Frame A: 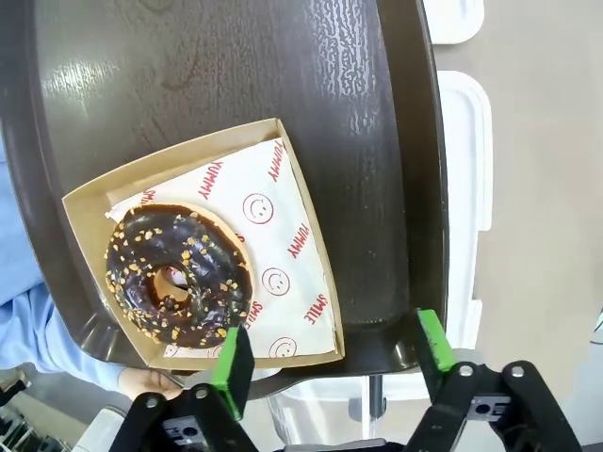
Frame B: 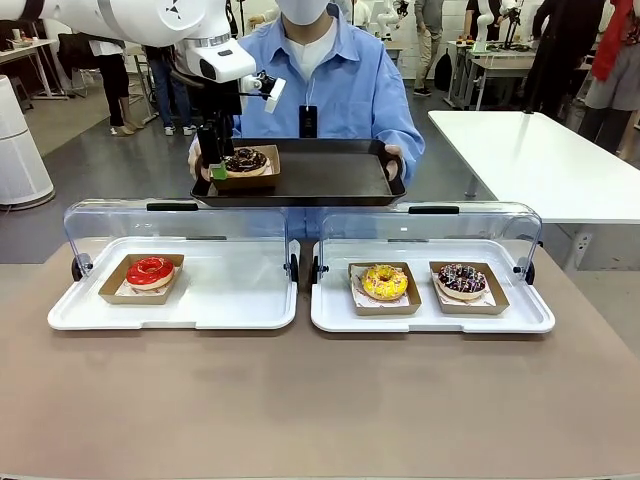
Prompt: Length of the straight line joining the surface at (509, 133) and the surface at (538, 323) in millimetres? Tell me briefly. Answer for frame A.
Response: Looks like 314 mm.

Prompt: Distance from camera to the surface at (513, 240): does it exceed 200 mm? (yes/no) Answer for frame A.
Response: yes

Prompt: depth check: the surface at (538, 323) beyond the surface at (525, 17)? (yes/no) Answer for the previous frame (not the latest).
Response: yes

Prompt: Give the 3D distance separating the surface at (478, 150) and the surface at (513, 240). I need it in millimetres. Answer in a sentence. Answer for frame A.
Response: They're about 139 mm apart.

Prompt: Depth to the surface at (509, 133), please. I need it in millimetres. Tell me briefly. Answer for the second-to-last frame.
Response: Looks like 353 mm.

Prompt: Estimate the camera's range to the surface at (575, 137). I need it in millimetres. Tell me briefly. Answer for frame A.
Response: Close to 343 mm.

